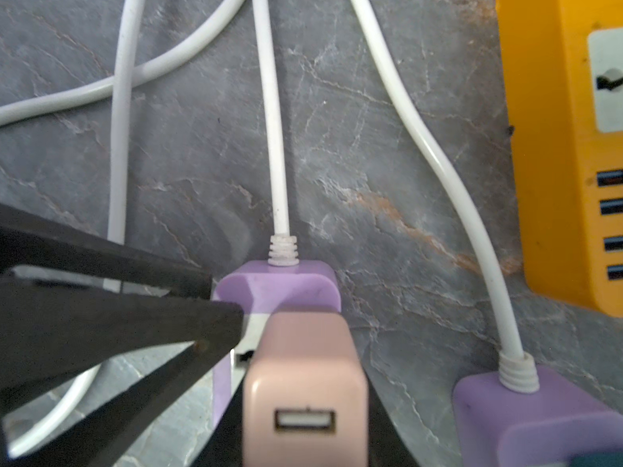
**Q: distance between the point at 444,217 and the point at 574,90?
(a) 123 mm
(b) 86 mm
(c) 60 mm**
(c)

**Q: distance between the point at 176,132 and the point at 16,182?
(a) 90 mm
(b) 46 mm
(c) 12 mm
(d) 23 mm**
(a)

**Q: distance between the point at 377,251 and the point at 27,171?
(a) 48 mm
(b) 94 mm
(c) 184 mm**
(c)

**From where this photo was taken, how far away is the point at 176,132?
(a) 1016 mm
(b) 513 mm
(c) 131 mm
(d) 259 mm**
(c)

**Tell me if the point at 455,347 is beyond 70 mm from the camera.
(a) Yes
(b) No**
(a)

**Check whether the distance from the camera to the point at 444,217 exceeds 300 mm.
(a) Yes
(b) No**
(b)

